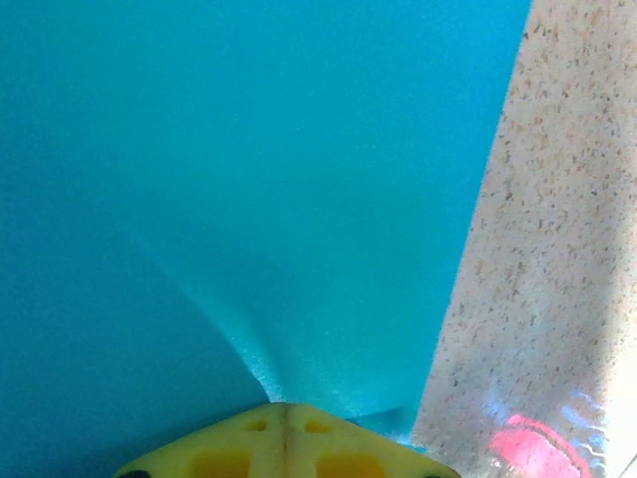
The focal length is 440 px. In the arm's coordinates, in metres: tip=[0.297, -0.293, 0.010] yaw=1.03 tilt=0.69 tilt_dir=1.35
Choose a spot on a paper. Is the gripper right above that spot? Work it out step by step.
Paper: at (256, 203)
Where the gripper would land: (280, 425)
Offset right in the image ≈ -0.006 m
Offset up in the image ≈ 0.048 m
Image right, in the arm's axes = (cos(yaw), sin(yaw)) = (cos(1.03), sin(1.03)) = (0.515, 0.857)
Image up, in the arm's axes = (-sin(yaw), cos(yaw)) = (-0.857, 0.515)
Move = offset right × image right + offset up × image up = -0.006 × (0.515, 0.857) + 0.048 × (-0.857, 0.515) = (-0.044, 0.020) m
Goal = tip + move = (0.297, -0.293) + (-0.044, 0.020) = (0.253, -0.273) m
Distance to move = √((-0.044)² + 0.020²) = 0.048 m
Lined up (within 0.02 m)? 0.048 ≥ 0.02, so no
